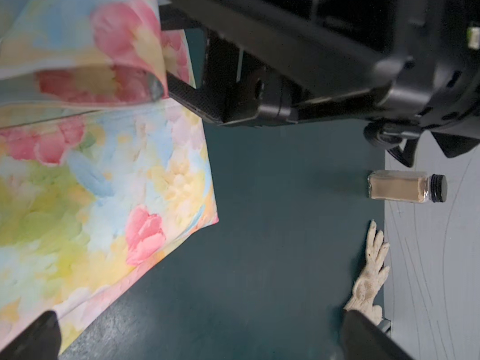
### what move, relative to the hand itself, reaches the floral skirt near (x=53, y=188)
left 2.9in, up 0.3in and forward 2.8in

